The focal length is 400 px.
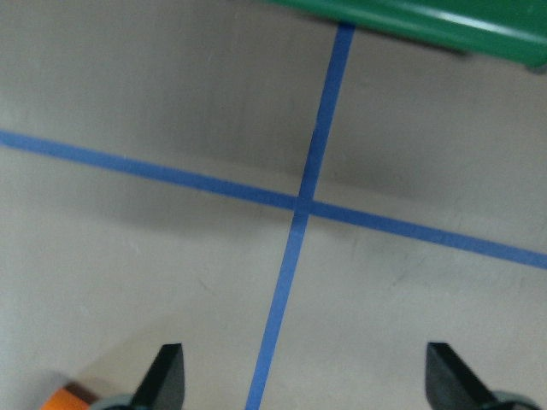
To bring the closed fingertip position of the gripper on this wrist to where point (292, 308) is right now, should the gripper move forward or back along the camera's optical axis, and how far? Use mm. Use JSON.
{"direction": "forward", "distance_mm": 97}

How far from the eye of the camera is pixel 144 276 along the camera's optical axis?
0.26m

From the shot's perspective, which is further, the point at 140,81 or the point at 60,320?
the point at 60,320

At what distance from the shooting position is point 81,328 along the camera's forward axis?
0.27 metres

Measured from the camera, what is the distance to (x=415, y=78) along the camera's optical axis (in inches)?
9.08

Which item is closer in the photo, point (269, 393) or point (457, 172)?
point (457, 172)

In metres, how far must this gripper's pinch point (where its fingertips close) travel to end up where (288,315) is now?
0.10

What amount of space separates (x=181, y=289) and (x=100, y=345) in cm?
7.4

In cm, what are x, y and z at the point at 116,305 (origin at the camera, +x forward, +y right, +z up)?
(26.7, -10.8, -6.8)

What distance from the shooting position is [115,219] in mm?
256

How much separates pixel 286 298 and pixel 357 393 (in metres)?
0.09

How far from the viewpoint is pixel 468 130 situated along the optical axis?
23.6 centimetres

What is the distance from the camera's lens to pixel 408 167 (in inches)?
9.46

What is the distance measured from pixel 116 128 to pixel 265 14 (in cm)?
11.2

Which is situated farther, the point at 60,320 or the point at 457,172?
the point at 60,320

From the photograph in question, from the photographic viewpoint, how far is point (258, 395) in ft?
0.90

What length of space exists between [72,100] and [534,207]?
29.1 cm

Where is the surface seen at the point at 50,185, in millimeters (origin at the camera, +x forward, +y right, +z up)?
(251, -144, 12)

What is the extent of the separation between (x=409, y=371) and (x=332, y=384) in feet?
0.17

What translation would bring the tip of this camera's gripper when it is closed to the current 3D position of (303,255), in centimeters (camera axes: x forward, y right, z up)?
(9.1, 0.5, 2.6)

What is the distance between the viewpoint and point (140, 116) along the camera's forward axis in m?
0.24

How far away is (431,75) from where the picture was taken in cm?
23.0

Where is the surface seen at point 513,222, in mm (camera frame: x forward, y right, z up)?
(245, 146, -11)

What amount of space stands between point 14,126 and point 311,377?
9.91 inches

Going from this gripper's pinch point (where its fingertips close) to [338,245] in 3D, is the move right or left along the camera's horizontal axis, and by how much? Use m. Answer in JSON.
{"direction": "right", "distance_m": 0.027}
